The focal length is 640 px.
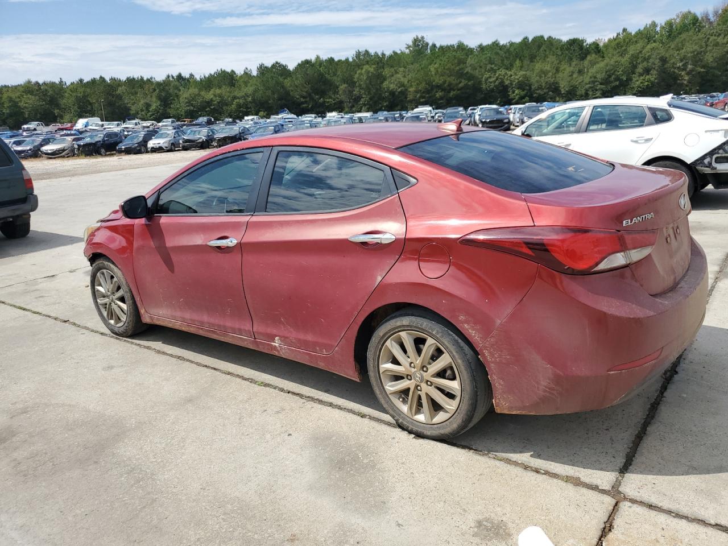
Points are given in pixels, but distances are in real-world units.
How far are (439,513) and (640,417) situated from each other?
1331 mm

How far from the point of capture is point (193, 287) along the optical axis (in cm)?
423

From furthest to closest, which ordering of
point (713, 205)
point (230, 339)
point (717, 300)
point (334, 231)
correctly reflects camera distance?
point (713, 205), point (717, 300), point (230, 339), point (334, 231)

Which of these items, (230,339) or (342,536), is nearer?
(342,536)

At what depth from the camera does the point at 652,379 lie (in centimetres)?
295

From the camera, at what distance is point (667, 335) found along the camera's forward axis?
2893 mm

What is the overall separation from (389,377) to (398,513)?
2.53ft

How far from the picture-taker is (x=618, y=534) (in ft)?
8.13

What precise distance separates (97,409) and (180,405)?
0.51 m

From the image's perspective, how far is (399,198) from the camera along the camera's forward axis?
10.4 ft

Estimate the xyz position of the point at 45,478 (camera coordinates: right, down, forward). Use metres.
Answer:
(-1.60, 1.03, 3.21)

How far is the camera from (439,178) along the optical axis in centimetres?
310

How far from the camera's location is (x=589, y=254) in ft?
8.76

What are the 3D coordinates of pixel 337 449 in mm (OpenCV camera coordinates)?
(-136, 907, 3275)

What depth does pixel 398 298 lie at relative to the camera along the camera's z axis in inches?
123

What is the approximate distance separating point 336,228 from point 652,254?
1535mm

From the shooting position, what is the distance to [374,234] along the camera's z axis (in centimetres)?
320

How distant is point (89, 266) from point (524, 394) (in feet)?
21.2

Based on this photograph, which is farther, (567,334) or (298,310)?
(298,310)

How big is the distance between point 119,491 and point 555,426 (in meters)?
2.21

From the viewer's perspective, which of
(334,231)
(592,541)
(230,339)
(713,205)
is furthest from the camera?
(713,205)

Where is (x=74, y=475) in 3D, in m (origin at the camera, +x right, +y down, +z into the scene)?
(-1.45, 1.02, 3.21)
